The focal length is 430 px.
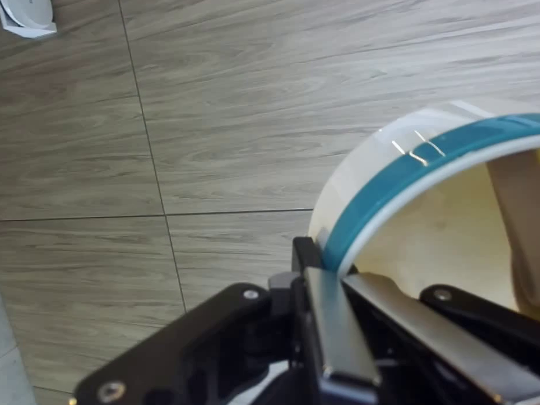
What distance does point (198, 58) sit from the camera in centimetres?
154.2

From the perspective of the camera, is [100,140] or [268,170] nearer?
[268,170]

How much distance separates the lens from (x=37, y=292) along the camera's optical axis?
7.334ft

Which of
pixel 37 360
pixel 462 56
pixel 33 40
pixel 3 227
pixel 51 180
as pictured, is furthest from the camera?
pixel 37 360

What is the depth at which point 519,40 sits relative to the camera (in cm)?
122.5

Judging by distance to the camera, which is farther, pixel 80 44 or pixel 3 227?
pixel 3 227

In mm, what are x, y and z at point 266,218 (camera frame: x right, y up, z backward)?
(-15, -61, -1628)

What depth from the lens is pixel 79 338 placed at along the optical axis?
7.298ft

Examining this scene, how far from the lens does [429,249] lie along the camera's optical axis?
20.3 centimetres

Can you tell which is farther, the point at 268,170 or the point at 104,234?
the point at 104,234

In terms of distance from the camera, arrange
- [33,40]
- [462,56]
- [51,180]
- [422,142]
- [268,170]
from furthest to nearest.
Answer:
1. [51,180]
2. [33,40]
3. [268,170]
4. [462,56]
5. [422,142]

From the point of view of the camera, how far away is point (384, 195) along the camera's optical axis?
0.128 metres

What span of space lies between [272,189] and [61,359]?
168.8 cm

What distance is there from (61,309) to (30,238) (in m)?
0.413

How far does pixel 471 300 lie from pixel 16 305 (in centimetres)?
273.3

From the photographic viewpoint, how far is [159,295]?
1934mm

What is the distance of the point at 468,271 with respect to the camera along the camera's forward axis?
7.95 inches

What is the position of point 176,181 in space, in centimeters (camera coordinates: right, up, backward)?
(-38.5, 8.5, -173.0)

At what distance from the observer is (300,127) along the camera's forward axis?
148.7cm

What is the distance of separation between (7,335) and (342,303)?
2939mm

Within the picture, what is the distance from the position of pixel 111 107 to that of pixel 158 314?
3.168 ft

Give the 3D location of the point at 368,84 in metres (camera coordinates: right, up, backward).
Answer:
(0.310, 0.374, -1.377)

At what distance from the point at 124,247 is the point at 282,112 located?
98.5 centimetres
